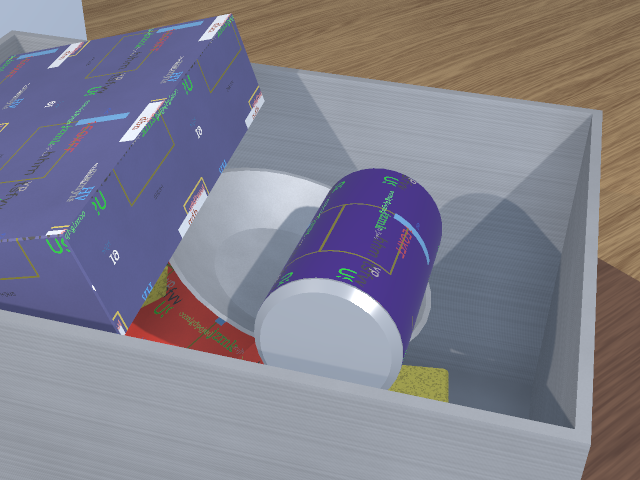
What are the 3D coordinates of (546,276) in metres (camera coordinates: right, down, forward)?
(0.147, 0.024, 0.580)

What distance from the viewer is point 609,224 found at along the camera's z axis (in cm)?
225.8

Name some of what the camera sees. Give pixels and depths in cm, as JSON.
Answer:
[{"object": "box", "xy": [113, 163], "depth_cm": 39.2}]

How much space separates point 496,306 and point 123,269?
0.299 meters

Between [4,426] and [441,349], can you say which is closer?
[4,426]

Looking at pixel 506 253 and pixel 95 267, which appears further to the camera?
pixel 506 253

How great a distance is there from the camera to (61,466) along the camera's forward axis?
1.314ft

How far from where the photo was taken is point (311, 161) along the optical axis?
57.9cm

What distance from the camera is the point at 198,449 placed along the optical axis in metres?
0.367

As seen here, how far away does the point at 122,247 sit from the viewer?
39.0cm

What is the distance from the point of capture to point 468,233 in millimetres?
577

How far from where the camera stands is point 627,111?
9.079 feet

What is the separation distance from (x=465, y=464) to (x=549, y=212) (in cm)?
26.0

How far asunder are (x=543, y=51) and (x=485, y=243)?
2720 millimetres

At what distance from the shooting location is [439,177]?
1.836 ft

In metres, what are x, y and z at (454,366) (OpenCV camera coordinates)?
(0.097, 0.092, 0.645)

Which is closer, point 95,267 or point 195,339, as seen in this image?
point 95,267

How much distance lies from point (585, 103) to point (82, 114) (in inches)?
101.16
